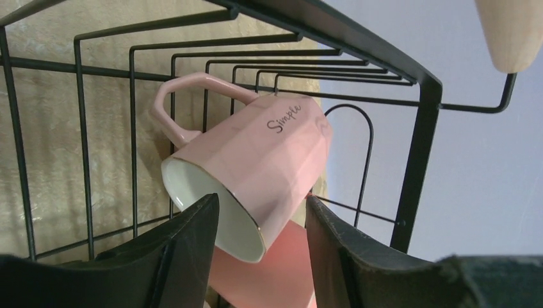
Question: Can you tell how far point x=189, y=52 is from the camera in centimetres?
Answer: 20.5 cm

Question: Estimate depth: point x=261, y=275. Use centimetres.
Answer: 18.2 cm

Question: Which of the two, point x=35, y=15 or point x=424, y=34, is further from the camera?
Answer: Point x=424, y=34

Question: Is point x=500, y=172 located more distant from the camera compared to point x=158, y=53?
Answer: Yes

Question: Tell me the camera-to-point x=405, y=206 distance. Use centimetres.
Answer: 22.7 cm

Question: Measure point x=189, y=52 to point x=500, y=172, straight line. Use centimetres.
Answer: 33.9 cm

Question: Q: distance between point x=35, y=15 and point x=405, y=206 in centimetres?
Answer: 26.9 cm

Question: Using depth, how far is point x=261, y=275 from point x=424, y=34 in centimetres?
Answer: 28.4 cm

